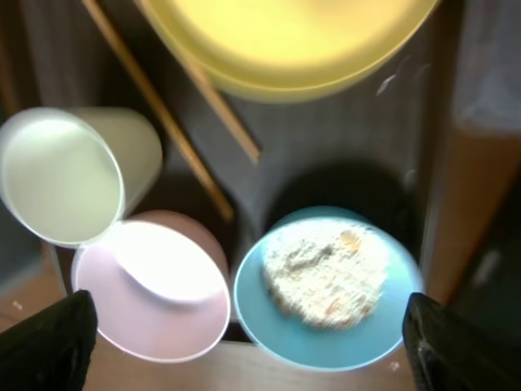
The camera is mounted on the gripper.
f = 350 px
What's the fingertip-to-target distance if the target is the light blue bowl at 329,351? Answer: 7.6 inches
